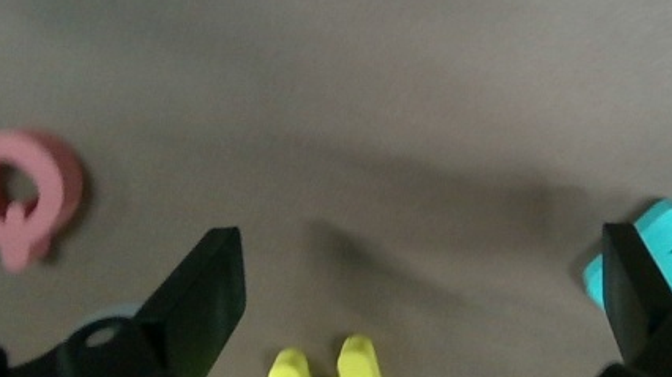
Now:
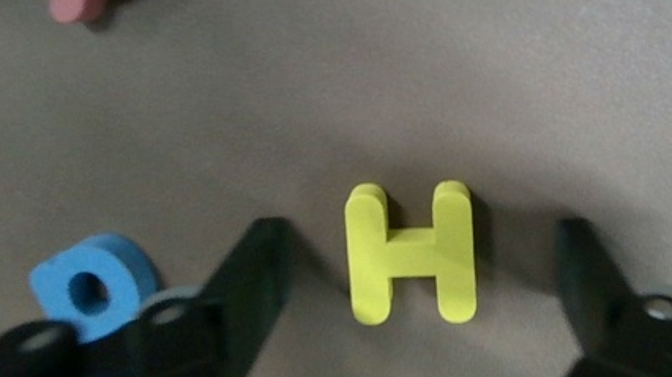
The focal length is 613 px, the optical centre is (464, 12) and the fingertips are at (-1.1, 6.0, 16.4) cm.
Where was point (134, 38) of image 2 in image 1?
[78, 264]
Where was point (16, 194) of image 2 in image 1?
out of view
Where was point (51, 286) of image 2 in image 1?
out of view
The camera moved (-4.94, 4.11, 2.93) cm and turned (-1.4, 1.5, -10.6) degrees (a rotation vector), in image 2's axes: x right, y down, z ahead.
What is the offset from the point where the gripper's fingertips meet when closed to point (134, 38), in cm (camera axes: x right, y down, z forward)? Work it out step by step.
Same point in image 1: (78, 264)
Lens distortion: small
Corrected for the turn = (78, 264) rotated by (1.4, -1.5, 10.6) degrees = (20, 174)
Disparity in y = 174 - 38 = 136 px
Pixels from centre = 174 - 12 = 162 px
Depth = (focal length × move down - pixels from centre × move ahead) / disparity = (613 × 4.11 - 162 × 2.93) / 136 = (2519.43 - 474.66) / 136 = 2044.77 / 136 = 15.0 cm
Right of the camera = (x - centre x) × depth / focal length = (134 - 464) × 15.0 / 613 = -8.1 cm
Down from the camera = (y - centre y) × depth / focal length = (38 - 12) × 15.0 / 613 = 0.6 cm
From the fingertips = (right, down, depth) - fingertips = (-8.1, 0.6, 15.0) - (-1.1, 6.0, 16.4) = (-7.0, -5.4, -1.4) cm
Between the fingers? no
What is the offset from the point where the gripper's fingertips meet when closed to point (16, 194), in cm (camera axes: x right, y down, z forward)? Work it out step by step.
Same point in image 1: out of view, so can't triangulate
Depth by eye ≈ 15.1 cm
Right of the camera ≈ -11.2 cm
Down from the camera ≈ 4.6 cm
From the fingertips = (right, down, depth) - fingertips = (-11.2, 4.6, 15.1) - (-1.1, 6.0, 16.4) = (-10.1, -1.4, -1.3) cm
Between the fingers? no
